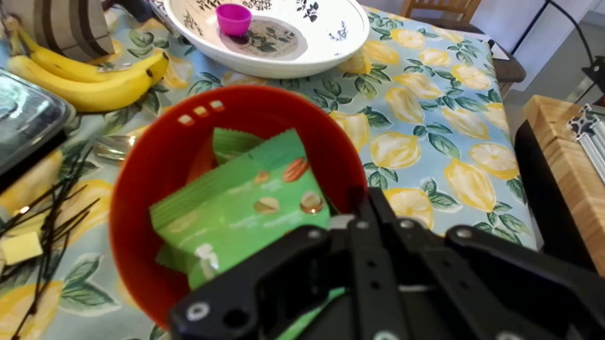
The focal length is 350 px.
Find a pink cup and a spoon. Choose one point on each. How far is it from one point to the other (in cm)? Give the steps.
Pink cup: at (234, 19), depth ≈ 59.0 cm
Spoon: at (114, 146), depth ≈ 39.0 cm
Gap in the image plane ≈ 24.9 cm
Depth gap = 59.0 − 39.0 = 20.0 cm
Total distance = √(gap in the image plane² + depth gap²) = √(24.9² + 20.0²) = 31.9 cm
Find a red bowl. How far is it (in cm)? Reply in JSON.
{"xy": [142, 227], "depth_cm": 15.8}
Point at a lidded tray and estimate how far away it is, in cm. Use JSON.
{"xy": [29, 114], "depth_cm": 35.4}
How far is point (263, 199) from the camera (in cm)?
15.0
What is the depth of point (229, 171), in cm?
15.8
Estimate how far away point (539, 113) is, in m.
0.531
